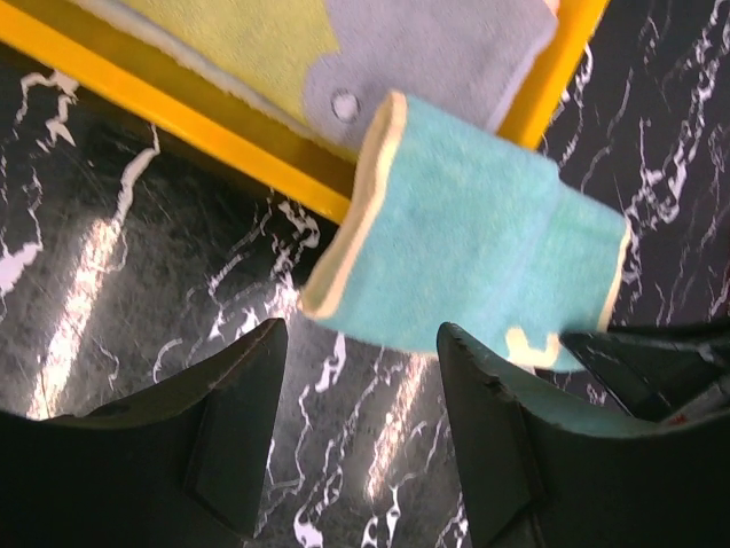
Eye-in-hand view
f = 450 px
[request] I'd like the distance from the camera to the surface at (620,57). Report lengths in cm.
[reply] 33.2cm
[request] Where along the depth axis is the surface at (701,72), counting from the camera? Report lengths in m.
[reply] 0.364m
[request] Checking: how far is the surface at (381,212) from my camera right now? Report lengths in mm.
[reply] 196mm
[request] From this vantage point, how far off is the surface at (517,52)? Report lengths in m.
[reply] 0.222m
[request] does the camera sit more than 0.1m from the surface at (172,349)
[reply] yes
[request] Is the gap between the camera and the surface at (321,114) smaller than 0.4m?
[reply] yes
